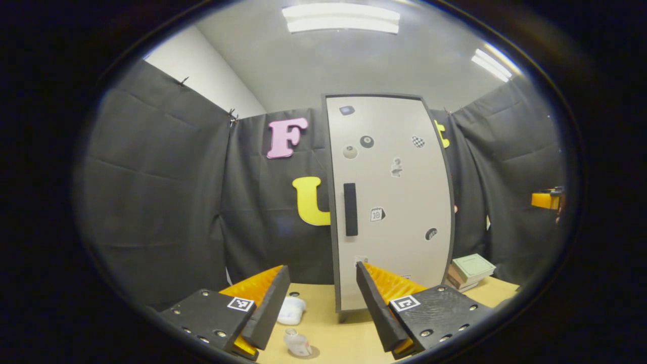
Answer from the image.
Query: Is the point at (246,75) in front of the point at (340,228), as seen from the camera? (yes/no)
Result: No.
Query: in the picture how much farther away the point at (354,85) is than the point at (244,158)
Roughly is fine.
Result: Just about 0.96 m.
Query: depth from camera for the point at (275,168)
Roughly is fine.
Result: Roughly 1.01 m.
